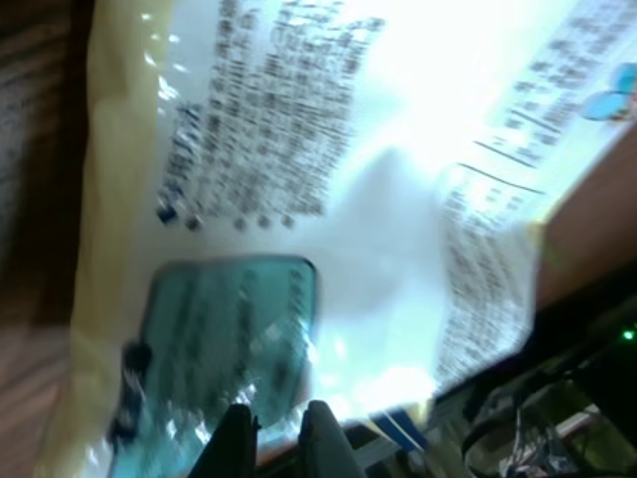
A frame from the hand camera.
- the point at x=576, y=301 camera depth (cm): 34
- farther target (the point at x=153, y=92, the point at x=617, y=322): point at x=617, y=322
- camera-to-point at x=54, y=112 distance (cm): 8
